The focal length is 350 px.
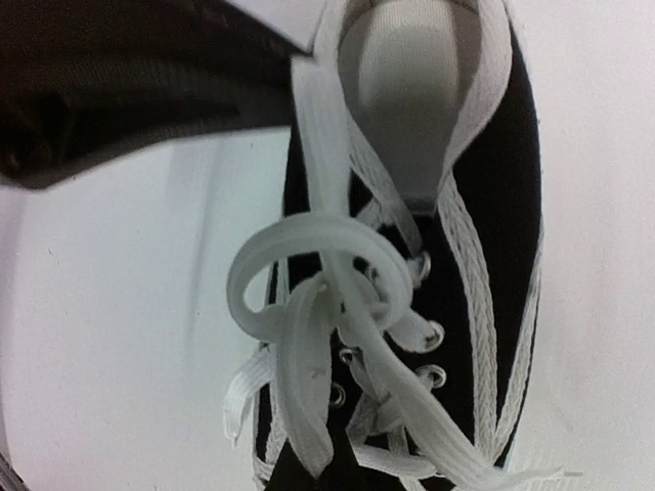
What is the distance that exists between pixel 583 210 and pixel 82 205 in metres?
0.294

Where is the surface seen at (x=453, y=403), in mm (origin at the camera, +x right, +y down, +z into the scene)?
(33, 39, 77)

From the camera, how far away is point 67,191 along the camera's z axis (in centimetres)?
22.1

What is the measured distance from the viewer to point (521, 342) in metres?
0.072

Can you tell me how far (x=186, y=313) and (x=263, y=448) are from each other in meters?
0.086

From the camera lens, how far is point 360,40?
0.369 feet

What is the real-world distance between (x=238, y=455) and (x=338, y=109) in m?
0.165

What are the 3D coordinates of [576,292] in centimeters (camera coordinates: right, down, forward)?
(10.2, 1.8, 11.4)

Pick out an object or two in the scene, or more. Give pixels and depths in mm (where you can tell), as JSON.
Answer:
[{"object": "black sneaker", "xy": [501, 205], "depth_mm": 68}, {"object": "white laces", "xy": [307, 256]}, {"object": "eyelets", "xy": [438, 332], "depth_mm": 71}]

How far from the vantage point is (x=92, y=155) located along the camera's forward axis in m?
0.067

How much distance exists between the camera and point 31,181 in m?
0.064

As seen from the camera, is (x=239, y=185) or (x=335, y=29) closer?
(x=335, y=29)

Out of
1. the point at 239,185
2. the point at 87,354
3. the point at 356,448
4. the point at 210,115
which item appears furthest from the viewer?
the point at 87,354

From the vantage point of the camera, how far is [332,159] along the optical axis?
0.063 meters

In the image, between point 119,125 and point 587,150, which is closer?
point 119,125

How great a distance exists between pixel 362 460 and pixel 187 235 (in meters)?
0.136

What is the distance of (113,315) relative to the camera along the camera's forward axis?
0.618 ft

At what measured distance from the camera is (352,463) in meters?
0.065
